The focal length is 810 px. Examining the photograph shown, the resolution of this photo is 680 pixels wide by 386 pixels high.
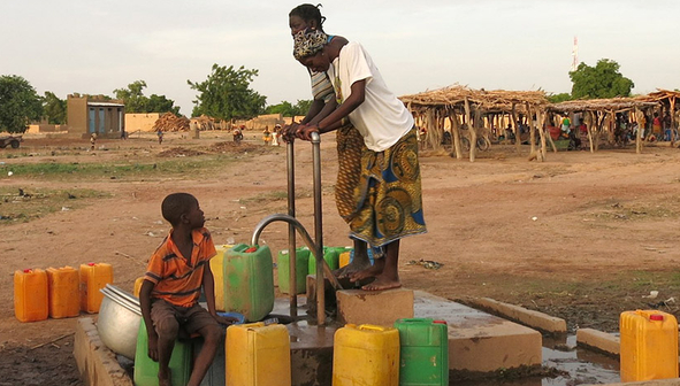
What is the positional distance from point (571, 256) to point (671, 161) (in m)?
14.4

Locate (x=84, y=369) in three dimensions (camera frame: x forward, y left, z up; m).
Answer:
(4.43, 1.40, -0.97)

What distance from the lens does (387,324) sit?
4.23 meters

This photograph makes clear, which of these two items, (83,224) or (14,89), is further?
(14,89)

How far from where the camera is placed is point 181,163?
22.6 m

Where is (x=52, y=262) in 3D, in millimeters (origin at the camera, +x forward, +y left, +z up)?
(8134, 2895, -701)

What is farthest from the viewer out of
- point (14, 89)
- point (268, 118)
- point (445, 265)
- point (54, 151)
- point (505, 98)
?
point (268, 118)

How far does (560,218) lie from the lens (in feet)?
36.5

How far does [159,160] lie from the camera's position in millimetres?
24083

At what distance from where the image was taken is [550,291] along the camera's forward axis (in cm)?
683

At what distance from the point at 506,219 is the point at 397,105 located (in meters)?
7.24

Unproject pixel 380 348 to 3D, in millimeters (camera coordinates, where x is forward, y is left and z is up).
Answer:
(3468, -173, -669)

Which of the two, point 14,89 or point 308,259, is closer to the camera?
point 308,259

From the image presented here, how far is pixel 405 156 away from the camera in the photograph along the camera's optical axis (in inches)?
170

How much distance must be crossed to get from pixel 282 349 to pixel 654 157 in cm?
2234

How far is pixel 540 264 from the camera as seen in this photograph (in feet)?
26.8

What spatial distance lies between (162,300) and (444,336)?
50.5 inches

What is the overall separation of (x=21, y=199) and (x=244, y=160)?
11392mm

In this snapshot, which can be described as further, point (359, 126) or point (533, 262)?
point (533, 262)

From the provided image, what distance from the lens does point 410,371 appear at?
3642 millimetres

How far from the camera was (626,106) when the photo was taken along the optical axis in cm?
2770

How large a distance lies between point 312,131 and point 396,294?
96 cm

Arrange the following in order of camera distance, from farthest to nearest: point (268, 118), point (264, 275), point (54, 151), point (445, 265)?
point (268, 118) > point (54, 151) > point (445, 265) > point (264, 275)
